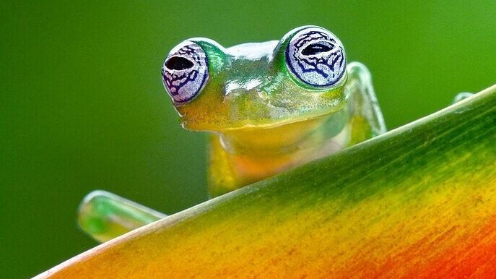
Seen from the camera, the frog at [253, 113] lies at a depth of 5.1 cm.
